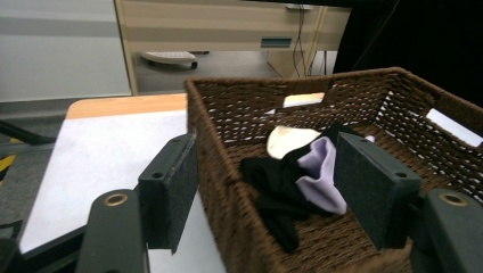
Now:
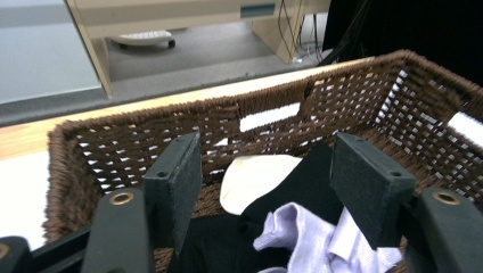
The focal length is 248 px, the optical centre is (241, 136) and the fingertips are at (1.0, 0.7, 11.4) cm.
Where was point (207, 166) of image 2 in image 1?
[258, 128]
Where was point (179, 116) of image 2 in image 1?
[251, 86]
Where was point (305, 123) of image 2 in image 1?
[326, 109]
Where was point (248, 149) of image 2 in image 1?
[287, 120]
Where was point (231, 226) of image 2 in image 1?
[276, 164]
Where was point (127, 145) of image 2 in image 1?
[217, 99]
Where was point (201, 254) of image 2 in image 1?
[262, 173]
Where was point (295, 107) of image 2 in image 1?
[321, 95]
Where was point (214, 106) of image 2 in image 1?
[272, 83]
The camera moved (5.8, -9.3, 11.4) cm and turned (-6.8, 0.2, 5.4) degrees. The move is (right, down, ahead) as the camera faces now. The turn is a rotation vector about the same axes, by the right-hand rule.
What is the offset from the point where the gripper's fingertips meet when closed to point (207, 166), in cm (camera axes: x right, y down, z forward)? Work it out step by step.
Match in image 1: (258, 128)
Lens distortion: small
With the camera's turn undone = (258, 128) rotated by (6.8, -0.2, -5.4) degrees = (255, 97)
Parallax in y = 97 - 166 = -69 px
Pixels from centre = 97 - 136 = -39 px
Depth = (focal length * move down - pixels from centre * move ahead) / parallax = (248 * (-9.3) - (-39) * 11.4) / (-69) = (-2306.4 - (-444.6)) / (-69) = -1861.8 / (-69) = 27.0 cm
Right of the camera = (x - centre x) * depth / focal length = (207 - 241) * 27.0 / 248 = -3.7 cm
Down from the camera = (y - centre y) * depth / focal length = (166 - 136) * 27.0 / 248 = 3.3 cm
Offset = (right, down, depth) - fingertips = (-3.7, 3.3, 27.0) - (1.0, 0.7, 11.4) = (-4.7, 2.6, 15.6) cm
Would the fingertips close on that exact spot? no
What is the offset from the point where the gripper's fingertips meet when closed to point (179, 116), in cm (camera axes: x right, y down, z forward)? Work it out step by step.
Match in image 1: (251, 86)
Lens distortion: small
With the camera's turn undone = (251, 86) rotated by (6.8, -0.2, -5.4) degrees = (244, 54)
Parallax in x = 244 - 179 = 65 px
Pixels from centre = 244 - 241 = 3 px
Depth = (focal length * move right - pixels from centre * move ahead) / parallax = (248 * 5.8 - 3 * 11.4) / 65 = (1438.4 - 34.2) / 65 = 1404.2 / 65 = 21.6 cm
Right of the camera = (x - centre x) * depth / focal length = (179 - 241) * 21.6 / 248 = -5.4 cm
Down from the camera = (y - centre y) * depth / focal length = (116 - 136) * 21.6 / 248 = -1.7 cm
Offset = (right, down, depth) - fingertips = (-5.4, -1.7, 21.6) - (1.0, 0.7, 11.4) = (-6.4, -2.4, 10.2) cm
Would the fingertips close on that exact spot? no
